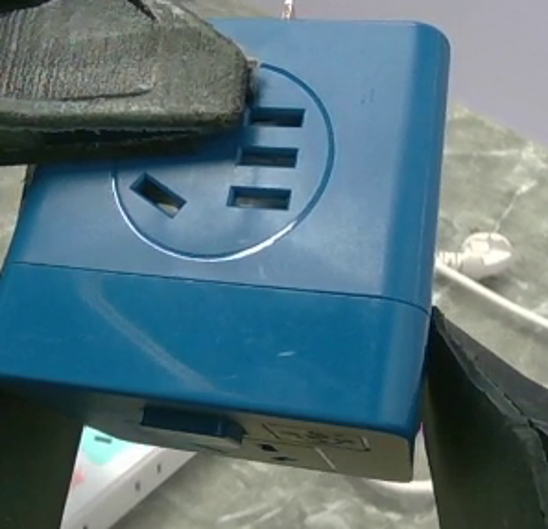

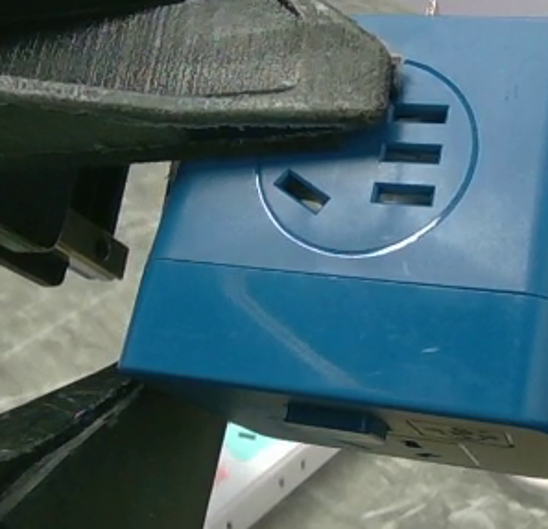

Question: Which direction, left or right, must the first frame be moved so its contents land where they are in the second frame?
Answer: right

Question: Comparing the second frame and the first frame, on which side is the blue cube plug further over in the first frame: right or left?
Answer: left

